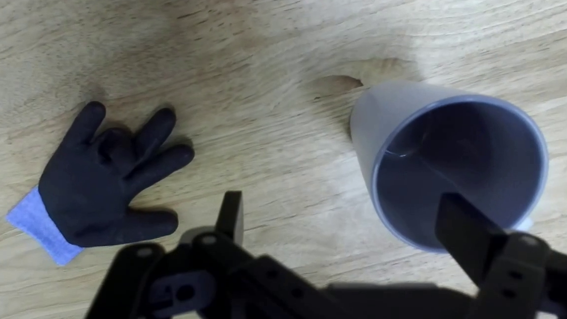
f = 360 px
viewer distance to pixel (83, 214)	32.0 centimeters
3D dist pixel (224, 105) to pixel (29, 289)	28.7 centimeters
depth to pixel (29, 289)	36.9 centimeters
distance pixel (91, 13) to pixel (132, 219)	17.5 centimeters
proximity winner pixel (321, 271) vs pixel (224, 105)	Pixel (224, 105)
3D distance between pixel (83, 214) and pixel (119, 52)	14.6 centimeters
